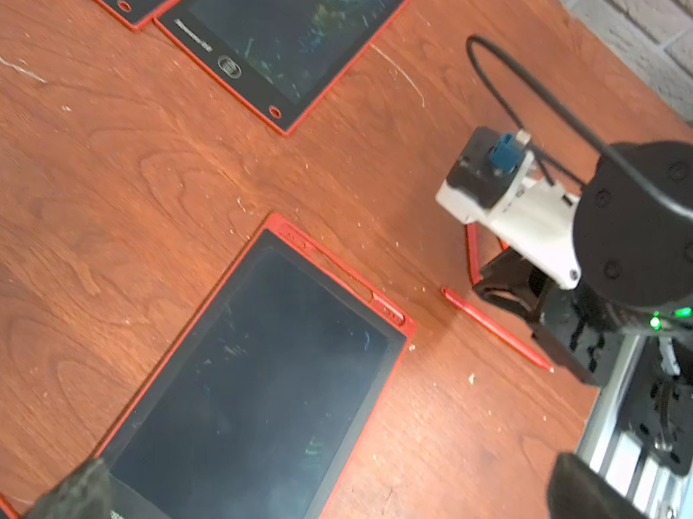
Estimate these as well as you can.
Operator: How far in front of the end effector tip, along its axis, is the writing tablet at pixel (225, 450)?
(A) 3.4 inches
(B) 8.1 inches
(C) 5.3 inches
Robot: (C)
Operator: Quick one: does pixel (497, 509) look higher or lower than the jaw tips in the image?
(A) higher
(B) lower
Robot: (B)
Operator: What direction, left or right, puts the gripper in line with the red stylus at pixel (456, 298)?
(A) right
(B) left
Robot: (A)
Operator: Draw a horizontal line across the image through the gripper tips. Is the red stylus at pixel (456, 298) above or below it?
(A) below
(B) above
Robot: (B)
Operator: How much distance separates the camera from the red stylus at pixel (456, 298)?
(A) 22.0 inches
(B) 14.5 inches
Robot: (B)
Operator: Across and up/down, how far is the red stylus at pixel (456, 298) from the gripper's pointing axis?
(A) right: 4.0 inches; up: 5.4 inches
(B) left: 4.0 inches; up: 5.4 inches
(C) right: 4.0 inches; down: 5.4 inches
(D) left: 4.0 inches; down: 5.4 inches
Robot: (C)
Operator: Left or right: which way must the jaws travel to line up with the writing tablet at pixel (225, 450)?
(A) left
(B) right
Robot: (A)
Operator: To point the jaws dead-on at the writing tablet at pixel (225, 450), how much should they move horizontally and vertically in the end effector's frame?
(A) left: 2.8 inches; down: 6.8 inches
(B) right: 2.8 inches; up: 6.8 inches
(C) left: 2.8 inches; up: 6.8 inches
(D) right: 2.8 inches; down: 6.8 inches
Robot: (A)
